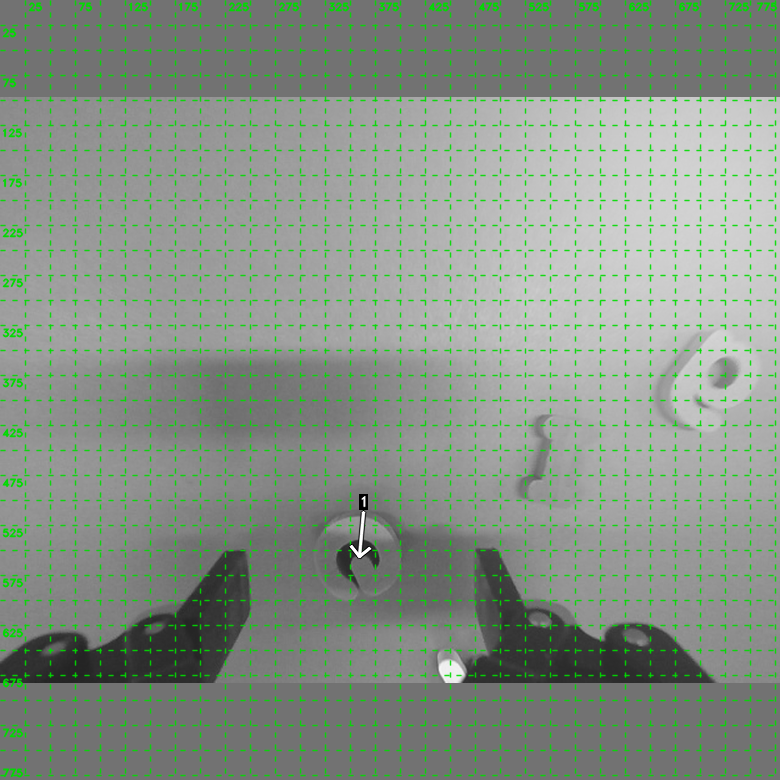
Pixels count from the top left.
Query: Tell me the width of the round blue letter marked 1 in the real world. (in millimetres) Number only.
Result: 32
